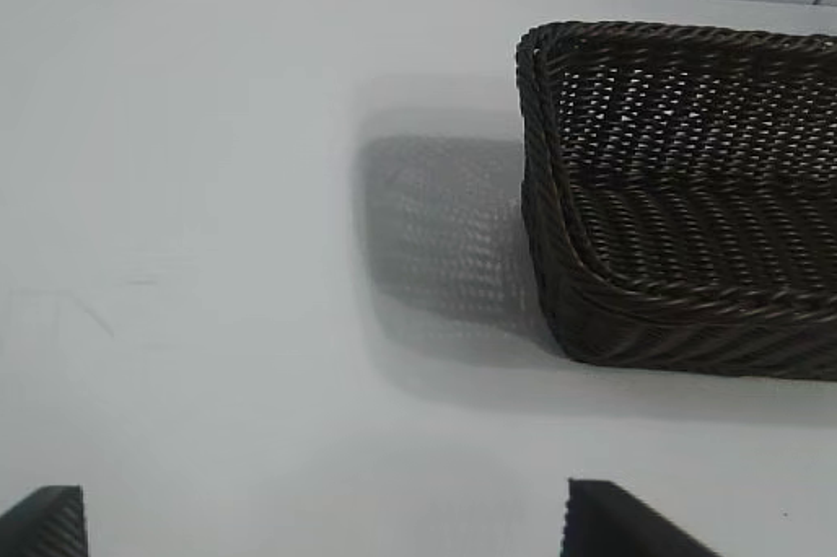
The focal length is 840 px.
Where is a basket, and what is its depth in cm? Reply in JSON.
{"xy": [683, 189], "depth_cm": 52.2}
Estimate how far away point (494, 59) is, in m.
0.607
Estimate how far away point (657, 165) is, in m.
0.520
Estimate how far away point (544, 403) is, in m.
0.427
